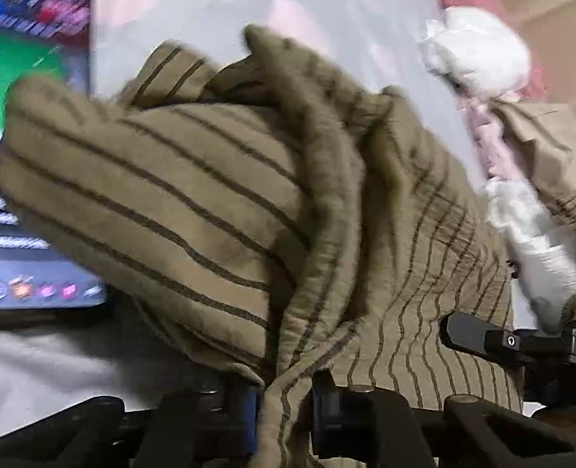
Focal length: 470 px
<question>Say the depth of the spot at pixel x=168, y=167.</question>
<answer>0.141 m</answer>
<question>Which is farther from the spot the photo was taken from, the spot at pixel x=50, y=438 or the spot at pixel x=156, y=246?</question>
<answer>the spot at pixel x=156, y=246</answer>
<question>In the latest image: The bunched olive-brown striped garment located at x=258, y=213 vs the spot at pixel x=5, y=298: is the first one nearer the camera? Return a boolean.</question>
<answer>false</answer>
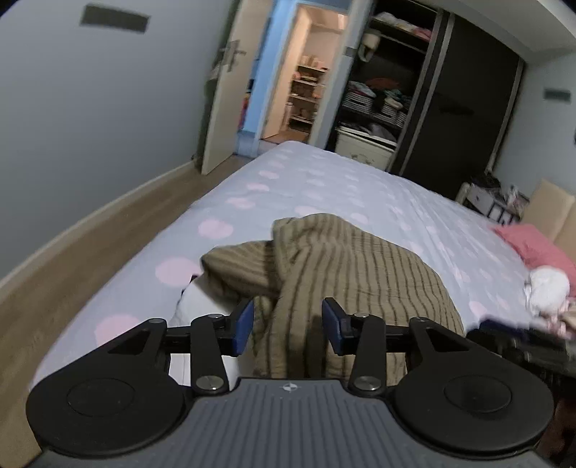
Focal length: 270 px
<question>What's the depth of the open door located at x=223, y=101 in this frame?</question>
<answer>1.877 m</answer>
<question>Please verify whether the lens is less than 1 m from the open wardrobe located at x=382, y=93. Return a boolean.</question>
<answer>false</answer>
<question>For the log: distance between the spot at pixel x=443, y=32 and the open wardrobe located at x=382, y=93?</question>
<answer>1.012 m</answer>
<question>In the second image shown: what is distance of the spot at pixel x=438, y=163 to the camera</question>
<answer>2.321 m</answer>
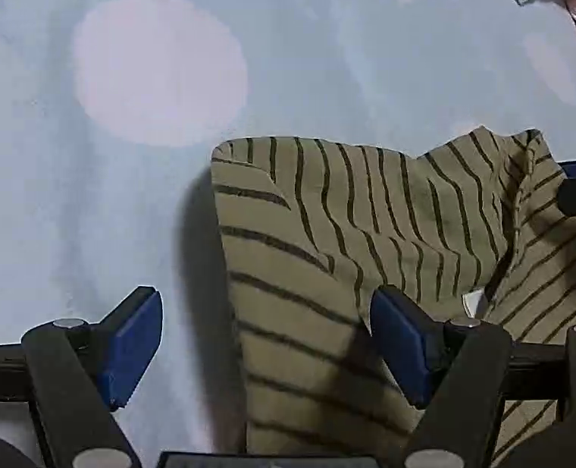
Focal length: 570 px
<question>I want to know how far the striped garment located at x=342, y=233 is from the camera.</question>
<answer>0.182 m</answer>
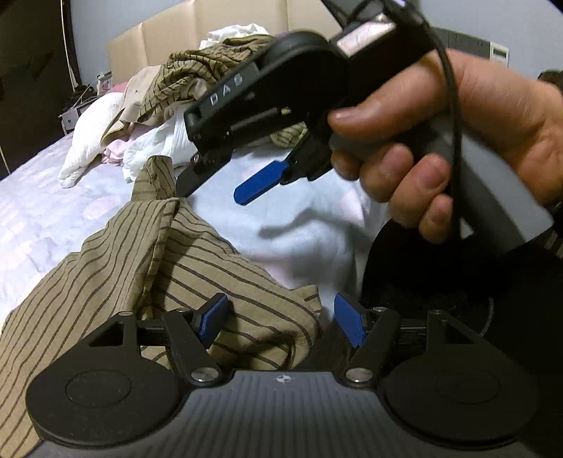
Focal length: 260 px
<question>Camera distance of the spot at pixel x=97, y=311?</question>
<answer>0.150 m</answer>
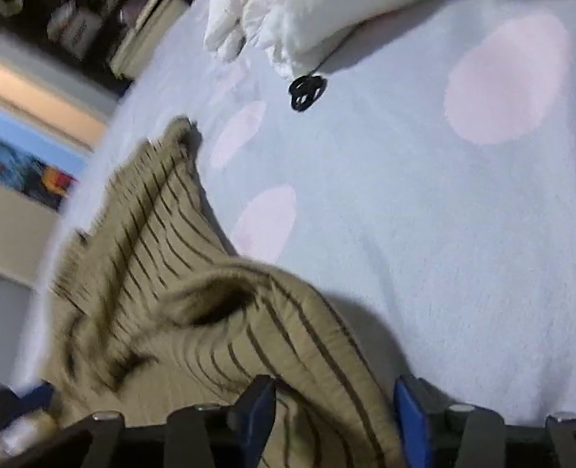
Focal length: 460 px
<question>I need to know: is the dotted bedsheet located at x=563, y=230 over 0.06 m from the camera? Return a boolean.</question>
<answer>true</answer>
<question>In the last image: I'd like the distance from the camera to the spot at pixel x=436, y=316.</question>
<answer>0.136 m</answer>
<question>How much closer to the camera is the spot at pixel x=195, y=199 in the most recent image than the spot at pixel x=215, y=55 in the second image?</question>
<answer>1.284 m</answer>
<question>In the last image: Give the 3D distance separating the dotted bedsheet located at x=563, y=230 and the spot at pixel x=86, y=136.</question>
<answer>4.537 m</answer>
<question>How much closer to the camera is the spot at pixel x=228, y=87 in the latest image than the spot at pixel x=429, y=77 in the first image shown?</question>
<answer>0.217 m</answer>
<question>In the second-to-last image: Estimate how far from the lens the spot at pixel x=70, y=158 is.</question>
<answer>0.446 m</answer>
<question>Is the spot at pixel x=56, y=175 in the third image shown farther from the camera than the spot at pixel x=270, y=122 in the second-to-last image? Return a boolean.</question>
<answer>true</answer>
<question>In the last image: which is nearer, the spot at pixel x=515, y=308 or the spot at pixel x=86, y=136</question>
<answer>the spot at pixel x=515, y=308</answer>
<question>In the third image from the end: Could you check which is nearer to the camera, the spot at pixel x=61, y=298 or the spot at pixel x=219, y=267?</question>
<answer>the spot at pixel x=61, y=298</answer>
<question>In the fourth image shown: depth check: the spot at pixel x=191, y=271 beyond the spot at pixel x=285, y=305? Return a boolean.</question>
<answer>true</answer>
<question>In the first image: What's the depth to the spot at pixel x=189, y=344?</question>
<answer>0.140 m</answer>
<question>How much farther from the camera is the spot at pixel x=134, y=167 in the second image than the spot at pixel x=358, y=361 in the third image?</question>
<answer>1.183 m</answer>
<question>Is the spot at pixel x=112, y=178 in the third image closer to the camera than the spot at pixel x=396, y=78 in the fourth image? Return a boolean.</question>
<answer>false</answer>
